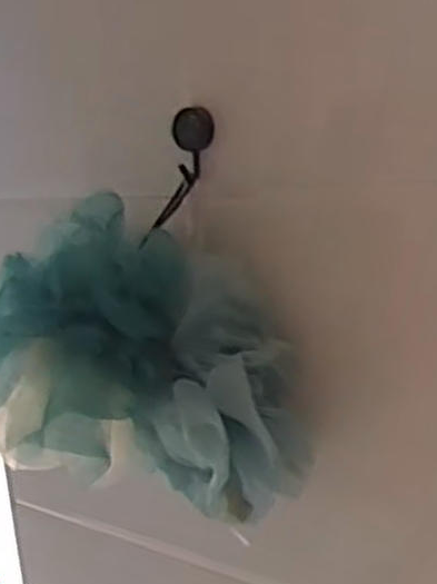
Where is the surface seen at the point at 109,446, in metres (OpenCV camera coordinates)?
(-0.069, 0.098, 0.555)

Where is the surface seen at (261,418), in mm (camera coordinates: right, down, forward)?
(27, 79, 554)

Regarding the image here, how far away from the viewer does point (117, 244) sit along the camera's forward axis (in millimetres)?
608

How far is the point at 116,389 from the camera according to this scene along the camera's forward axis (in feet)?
1.936

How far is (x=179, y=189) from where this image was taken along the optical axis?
623 mm

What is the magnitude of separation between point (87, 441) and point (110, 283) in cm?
10.1

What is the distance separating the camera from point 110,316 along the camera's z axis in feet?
1.814

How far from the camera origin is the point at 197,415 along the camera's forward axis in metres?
0.528

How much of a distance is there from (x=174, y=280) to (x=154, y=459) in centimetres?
12.4

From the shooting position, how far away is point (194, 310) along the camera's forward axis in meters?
0.568

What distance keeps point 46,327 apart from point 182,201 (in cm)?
13.4

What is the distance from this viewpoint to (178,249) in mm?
611

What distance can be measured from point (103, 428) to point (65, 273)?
10.3cm

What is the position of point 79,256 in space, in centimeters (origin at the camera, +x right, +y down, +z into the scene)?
(-9.0, -2.3, 57.4)

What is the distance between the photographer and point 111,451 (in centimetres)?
55.4

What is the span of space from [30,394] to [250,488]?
16.1cm

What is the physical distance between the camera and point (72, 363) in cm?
57.8

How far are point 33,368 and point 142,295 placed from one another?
0.087 meters
